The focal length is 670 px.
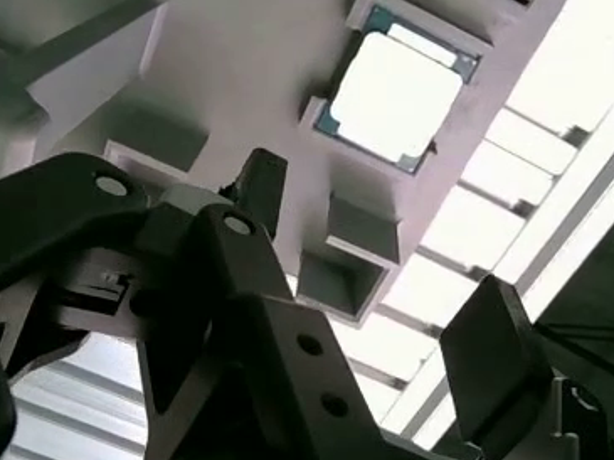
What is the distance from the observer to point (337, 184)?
0.30 m

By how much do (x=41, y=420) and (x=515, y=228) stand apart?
293 mm

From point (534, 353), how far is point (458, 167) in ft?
0.57

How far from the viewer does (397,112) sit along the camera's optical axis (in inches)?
10.68

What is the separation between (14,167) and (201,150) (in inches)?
5.34

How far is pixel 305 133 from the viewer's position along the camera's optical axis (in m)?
0.30

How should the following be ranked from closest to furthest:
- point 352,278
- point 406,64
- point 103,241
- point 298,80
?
point 103,241 < point 406,64 < point 298,80 < point 352,278

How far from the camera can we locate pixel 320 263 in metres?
0.32

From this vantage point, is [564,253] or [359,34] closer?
[359,34]

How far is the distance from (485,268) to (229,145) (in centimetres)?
13.7

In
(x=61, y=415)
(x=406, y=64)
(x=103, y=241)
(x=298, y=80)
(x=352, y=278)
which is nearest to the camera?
(x=103, y=241)

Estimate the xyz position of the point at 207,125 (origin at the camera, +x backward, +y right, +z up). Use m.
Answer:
(-0.297, -0.043, 0.045)

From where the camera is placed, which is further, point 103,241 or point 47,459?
point 47,459

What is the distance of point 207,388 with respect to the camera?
9.5 centimetres

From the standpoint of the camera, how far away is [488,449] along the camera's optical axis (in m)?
0.12

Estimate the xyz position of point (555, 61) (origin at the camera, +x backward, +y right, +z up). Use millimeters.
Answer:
(-278, 103, 70)

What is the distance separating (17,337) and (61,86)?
0.12 metres

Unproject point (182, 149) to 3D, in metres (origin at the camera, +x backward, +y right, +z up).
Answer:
(-0.285, -0.052, 0.033)

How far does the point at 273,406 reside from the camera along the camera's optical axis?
0.08m

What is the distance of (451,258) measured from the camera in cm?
32.6

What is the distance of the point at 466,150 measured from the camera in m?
0.29

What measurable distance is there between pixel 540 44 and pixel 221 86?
133 mm

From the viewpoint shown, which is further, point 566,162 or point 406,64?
point 566,162
